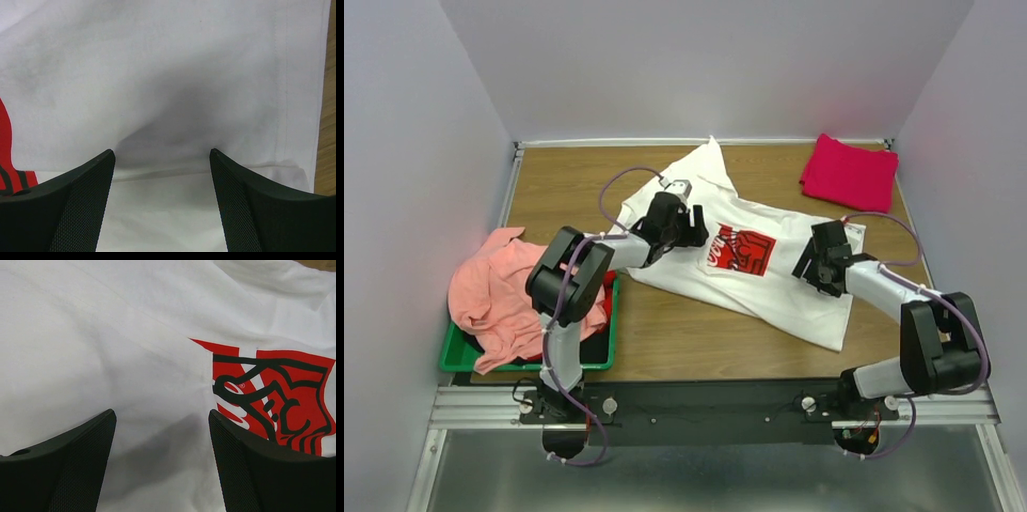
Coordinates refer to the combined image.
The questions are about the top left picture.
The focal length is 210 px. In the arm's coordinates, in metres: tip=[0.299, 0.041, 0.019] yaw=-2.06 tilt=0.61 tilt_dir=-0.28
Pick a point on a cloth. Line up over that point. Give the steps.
Cloth: at (157, 78)
Where the gripper would land: (162, 150)
Error right in the picture ≈ -0.002 m
Error up in the picture ≈ 0.053 m
Picture right, in the arm's axes = (cos(yaw), sin(yaw)) = (cos(-2.06), sin(-2.06)) = (-0.470, -0.883)
Picture up, in the arm's axes = (-sin(yaw), cos(yaw)) = (0.883, -0.470)
Move = error right × picture right + error up × picture up = -0.002 × (-0.470, -0.883) + 0.053 × (0.883, -0.470) = (0.048, -0.023) m
New position = tip + move = (0.299, 0.041) + (0.048, -0.023) = (0.347, 0.018) m
Distance to move = √(0.048² + (-0.023)²) = 0.053 m
Lined up already (within 0.02 m)? 0.053 ≥ 0.02, so no
